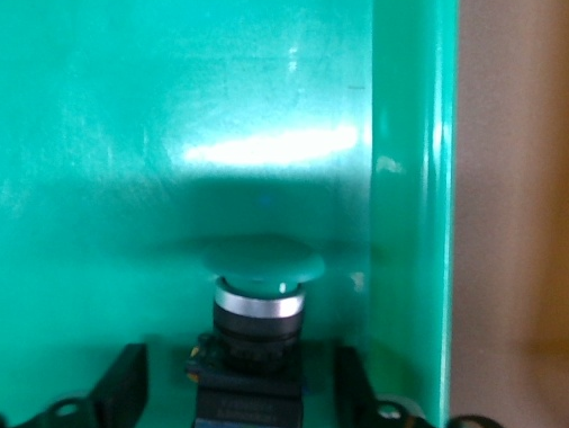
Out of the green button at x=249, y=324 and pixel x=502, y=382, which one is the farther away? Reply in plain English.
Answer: Between the green button at x=249, y=324 and pixel x=502, y=382, the greater distance from the camera belongs to pixel x=502, y=382.
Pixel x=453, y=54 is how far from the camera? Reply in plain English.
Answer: The picture puts pixel x=453, y=54 at a depth of 130 mm.
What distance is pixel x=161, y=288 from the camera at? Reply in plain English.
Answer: From where the picture was taken, pixel x=161, y=288 is about 159 mm away.
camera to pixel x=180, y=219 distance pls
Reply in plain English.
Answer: Pixel x=180, y=219 is at a depth of 157 mm.
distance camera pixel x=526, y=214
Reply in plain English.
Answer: From the lens, pixel x=526, y=214 is about 156 mm away.
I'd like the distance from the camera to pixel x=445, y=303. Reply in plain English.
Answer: Pixel x=445, y=303 sits 136 mm from the camera.
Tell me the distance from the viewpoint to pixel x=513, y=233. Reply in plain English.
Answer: Pixel x=513, y=233 appears at a camera distance of 157 mm.
